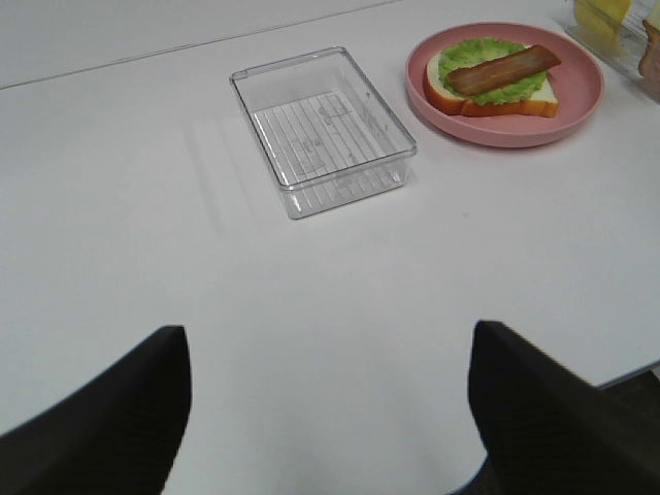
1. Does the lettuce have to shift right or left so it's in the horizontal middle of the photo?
left
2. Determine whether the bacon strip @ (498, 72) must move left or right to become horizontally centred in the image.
left
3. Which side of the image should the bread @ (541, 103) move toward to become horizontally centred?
left
